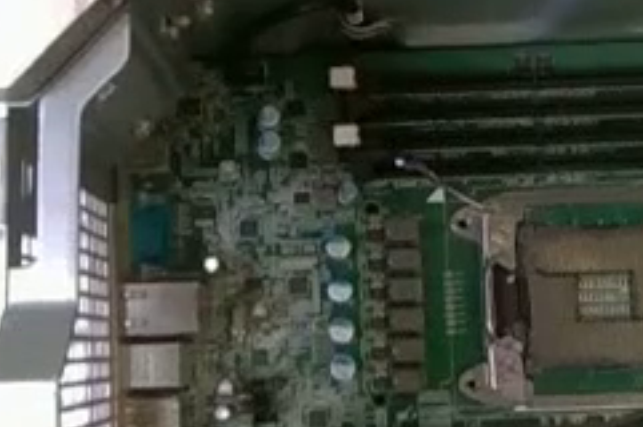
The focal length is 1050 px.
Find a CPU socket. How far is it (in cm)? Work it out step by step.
Pixel: (612, 284)
Edges: (599, 189), (610, 405)
Apparent size = √((610 − 599)² + (405 − 189)²) = 216 px
Actual size ≈ 7.5 cm
Depth = focal length × actual size / apparent size = 1050 × 7.5 / 216 = 36.5 cm
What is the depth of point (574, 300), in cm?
36.4
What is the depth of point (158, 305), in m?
0.337
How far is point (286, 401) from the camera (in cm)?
36.3
